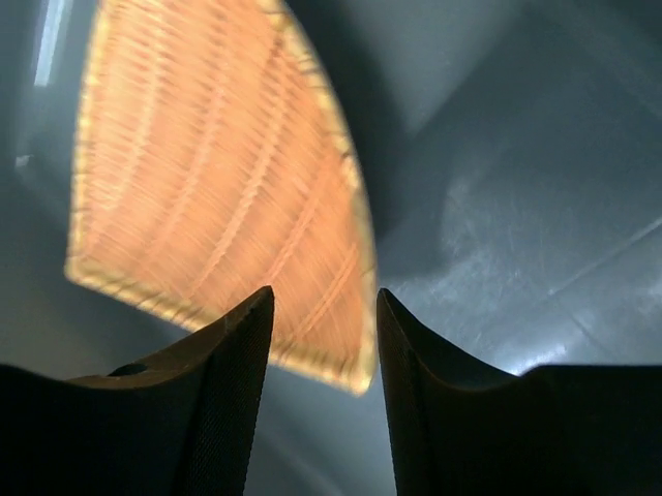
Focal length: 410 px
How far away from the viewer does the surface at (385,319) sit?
I'd estimate 12.0 cm.
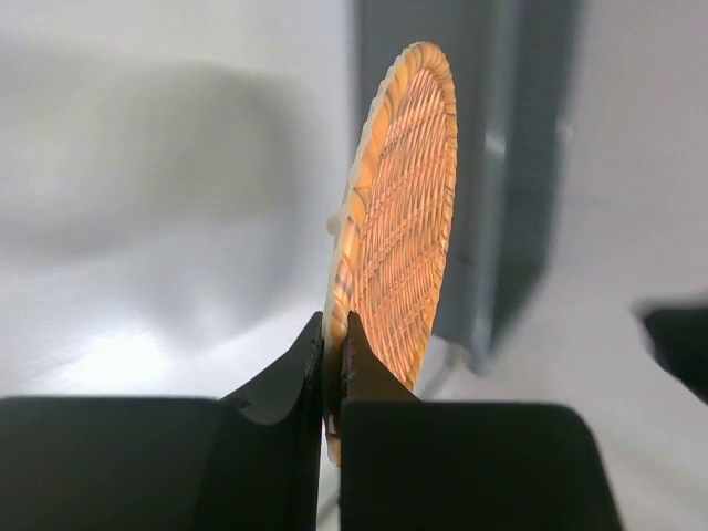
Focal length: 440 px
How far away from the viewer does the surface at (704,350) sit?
I'd estimate 32.1 cm.
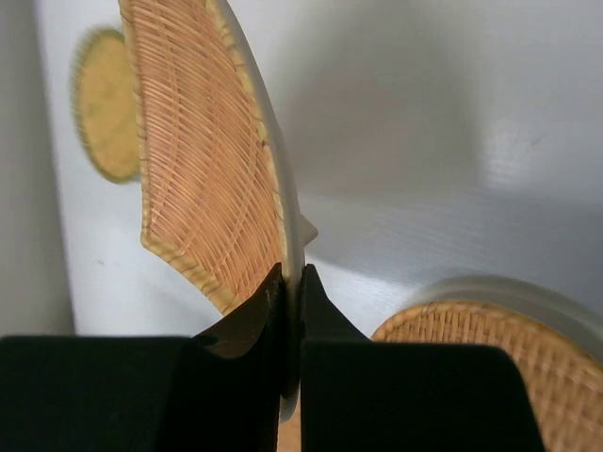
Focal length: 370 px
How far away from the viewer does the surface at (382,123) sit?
I'd estimate 25.0 cm.
